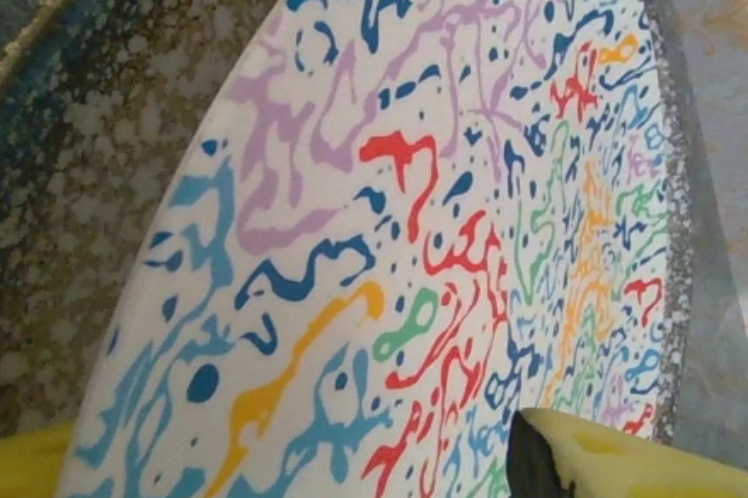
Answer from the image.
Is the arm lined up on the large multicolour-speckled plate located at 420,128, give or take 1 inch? Nope
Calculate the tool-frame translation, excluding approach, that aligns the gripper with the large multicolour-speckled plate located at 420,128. Right by 1.7 cm; up by 3.2 cm
